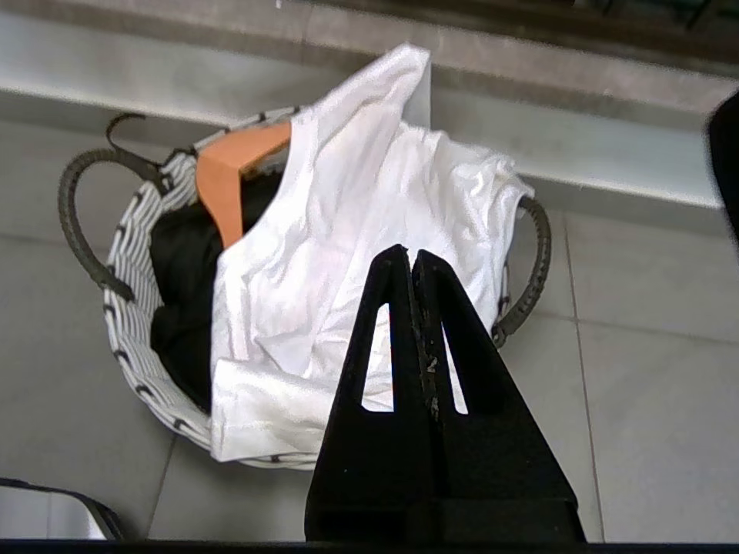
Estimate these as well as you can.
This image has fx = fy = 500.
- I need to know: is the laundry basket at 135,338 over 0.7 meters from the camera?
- no
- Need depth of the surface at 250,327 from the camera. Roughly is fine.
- It's about 0.42 meters away.
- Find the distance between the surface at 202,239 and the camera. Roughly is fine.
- It's roughly 0.48 meters from the lens.
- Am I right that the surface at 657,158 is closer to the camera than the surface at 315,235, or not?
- no
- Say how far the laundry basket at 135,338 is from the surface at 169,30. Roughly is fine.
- I get 0.48 meters.
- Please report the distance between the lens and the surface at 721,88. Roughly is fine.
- Looks like 0.73 meters.
